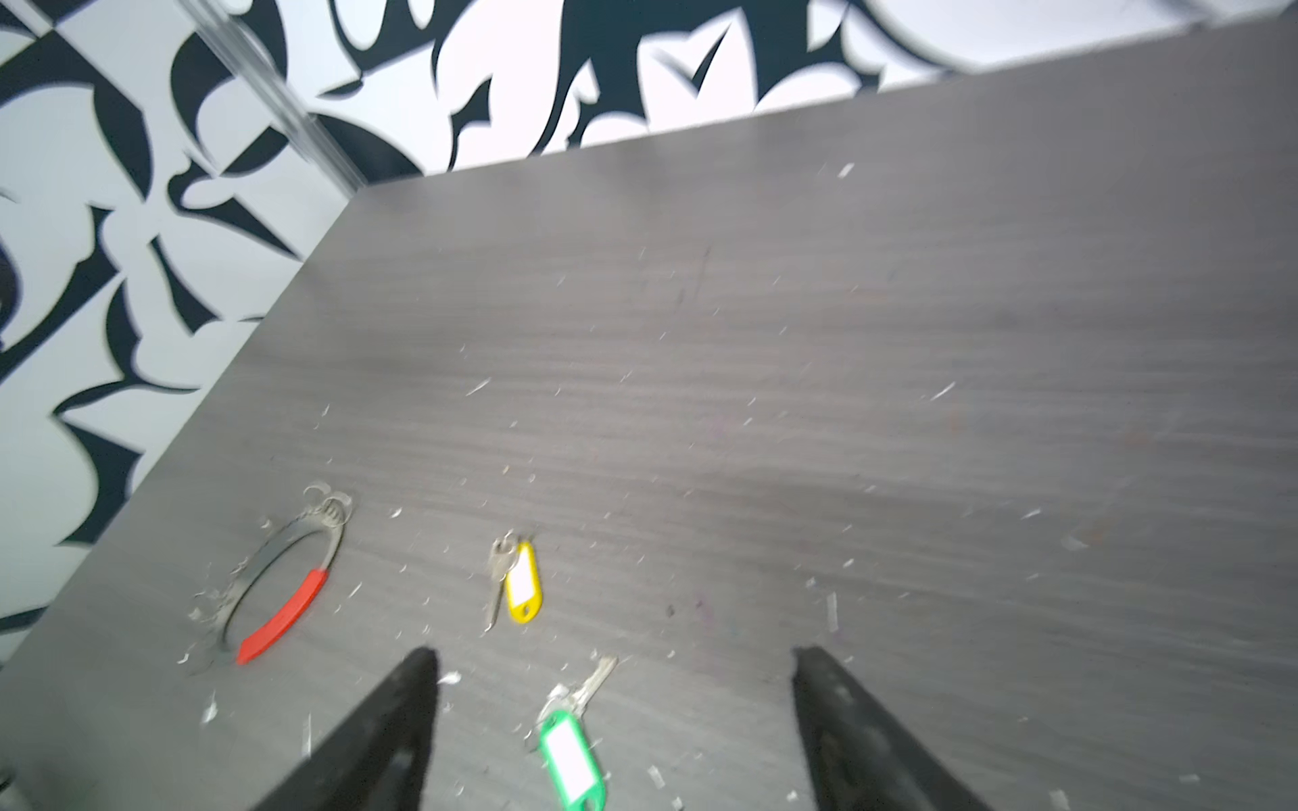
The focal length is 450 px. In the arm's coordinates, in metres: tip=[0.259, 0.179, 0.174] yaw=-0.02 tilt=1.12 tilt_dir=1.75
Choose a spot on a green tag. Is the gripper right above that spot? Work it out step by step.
Green tag: pixel (572, 762)
Going straight down, the gripper lands at: (742, 715)
Offset right in the image ≈ -0.089 m
Offset up in the image ≈ -0.016 m
Image right, in the arm's axes = (cos(yaw), sin(yaw)) = (cos(-0.02), sin(-0.02)) = (1.000, -0.020)
Image up, in the arm's axes = (-sin(yaw), cos(yaw)) = (0.020, 1.000)
Move = offset right × image right + offset up × image up = -0.089 × (1.000, -0.020) + (-0.016) × (0.020, 1.000) = (-0.089, -0.014) m
New position = tip + move = (0.259, 0.179) + (-0.089, -0.014) = (0.170, 0.165) m
Length of the move = √((-0.089)² + (-0.014)²) = 0.090 m
Lined up (within 0.02 m)? 0.090 ≥ 0.02, so no
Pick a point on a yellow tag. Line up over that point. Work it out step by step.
Yellow tag: pixel (522, 584)
Going straight down, the gripper lands at: (742, 715)
Offset right in the image ≈ -0.127 m
Offset up in the image ≈ 0.071 m
Image right, in the arm's axes = (cos(yaw), sin(yaw)) = (cos(-0.02), sin(-0.02)) = (1.000, -0.020)
Image up, in the arm's axes = (-sin(yaw), cos(yaw)) = (0.020, 1.000)
Move = offset right × image right + offset up × image up = -0.127 × (1.000, -0.020) + 0.071 × (0.020, 1.000) = (-0.126, 0.074) m
New position = tip + move = (0.259, 0.179) + (-0.126, 0.074) = (0.133, 0.253) m
Length of the move = √((-0.126)² + 0.074²) = 0.146 m
Lined up before moving (within 0.02 m)? 0.146 ≥ 0.02, so no
